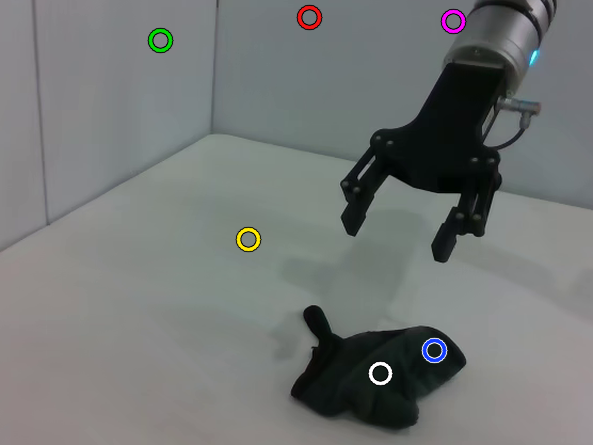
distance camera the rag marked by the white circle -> 0.460 meters
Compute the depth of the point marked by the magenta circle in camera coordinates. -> 0.839 meters
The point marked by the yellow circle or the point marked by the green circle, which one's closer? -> The point marked by the yellow circle
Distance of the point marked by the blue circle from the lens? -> 0.494 meters
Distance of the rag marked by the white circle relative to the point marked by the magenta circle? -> 0.541 meters
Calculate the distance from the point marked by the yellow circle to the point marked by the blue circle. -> 0.258 meters
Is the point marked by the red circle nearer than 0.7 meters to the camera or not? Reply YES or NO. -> NO
